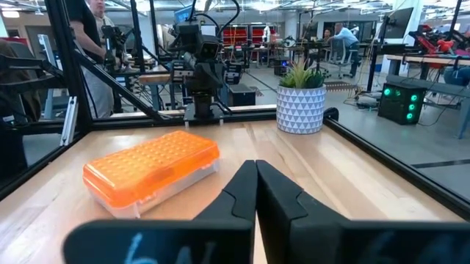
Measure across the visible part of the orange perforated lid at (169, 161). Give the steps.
Real size ≈ 21.8 cm
Endpoints: (91, 190), (216, 145)
Apparent size = √((216 − 91)² + (190 − 145)²) = 133 px
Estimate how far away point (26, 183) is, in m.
0.455
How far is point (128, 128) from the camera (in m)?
0.746
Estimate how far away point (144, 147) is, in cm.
44.8
